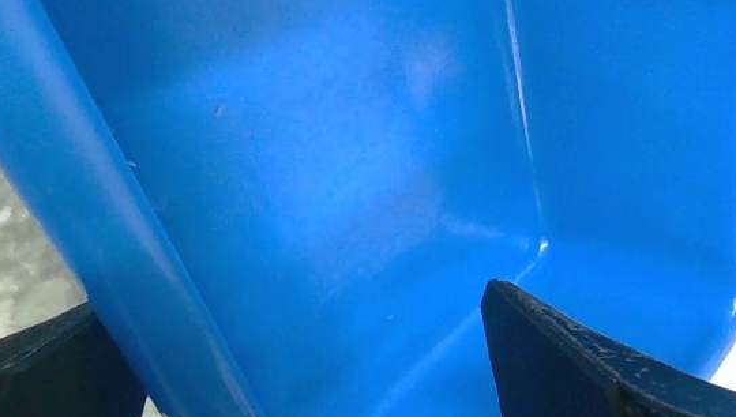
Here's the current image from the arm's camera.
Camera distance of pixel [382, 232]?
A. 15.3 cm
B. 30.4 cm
B
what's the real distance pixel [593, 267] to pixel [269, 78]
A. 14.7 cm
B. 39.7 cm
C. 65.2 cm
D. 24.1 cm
D
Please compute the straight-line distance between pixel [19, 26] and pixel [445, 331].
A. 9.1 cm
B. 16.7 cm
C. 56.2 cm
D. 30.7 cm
D
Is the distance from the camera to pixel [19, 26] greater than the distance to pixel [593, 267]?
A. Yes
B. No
B
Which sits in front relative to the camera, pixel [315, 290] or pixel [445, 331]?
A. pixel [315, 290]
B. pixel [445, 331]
A
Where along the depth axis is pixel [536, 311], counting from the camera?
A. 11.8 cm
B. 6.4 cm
A
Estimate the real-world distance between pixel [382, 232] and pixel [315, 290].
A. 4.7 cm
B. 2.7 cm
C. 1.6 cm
A
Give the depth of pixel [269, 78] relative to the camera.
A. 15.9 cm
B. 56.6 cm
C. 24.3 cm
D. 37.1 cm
C
